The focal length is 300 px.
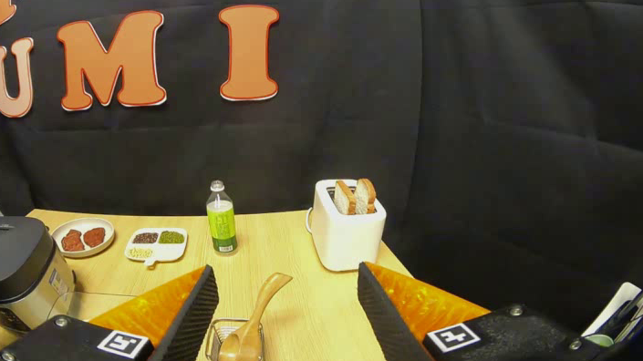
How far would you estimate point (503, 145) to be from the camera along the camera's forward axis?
26.85 inches

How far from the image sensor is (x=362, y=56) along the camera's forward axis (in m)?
0.81

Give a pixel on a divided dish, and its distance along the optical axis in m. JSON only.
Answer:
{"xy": [156, 242], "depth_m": 0.660}

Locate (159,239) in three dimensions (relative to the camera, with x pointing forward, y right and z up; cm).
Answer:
(67.6, -41.9, -19.3)

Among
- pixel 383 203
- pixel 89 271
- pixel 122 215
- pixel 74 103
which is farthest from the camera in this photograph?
pixel 383 203

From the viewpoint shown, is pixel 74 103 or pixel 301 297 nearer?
pixel 301 297

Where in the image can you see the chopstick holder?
(237,360)

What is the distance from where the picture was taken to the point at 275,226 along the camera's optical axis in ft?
2.63

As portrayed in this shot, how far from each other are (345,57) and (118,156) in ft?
2.59

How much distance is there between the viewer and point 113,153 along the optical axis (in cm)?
73.4

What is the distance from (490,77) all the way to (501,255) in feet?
1.87

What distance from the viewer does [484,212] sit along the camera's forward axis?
2.505 ft

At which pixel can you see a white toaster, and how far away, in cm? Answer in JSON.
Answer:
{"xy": [345, 228], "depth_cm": 54.8}

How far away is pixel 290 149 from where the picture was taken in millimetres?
880

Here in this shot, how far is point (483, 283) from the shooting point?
0.77 meters

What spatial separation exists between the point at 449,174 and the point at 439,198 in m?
0.10

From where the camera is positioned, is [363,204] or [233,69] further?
[233,69]

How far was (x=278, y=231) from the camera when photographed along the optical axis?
0.77 meters

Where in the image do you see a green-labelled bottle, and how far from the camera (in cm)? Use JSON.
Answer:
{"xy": [221, 220], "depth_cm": 61.6}

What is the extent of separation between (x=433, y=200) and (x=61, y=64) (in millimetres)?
1332

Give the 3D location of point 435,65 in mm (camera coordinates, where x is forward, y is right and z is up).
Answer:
(832, 385, 406)
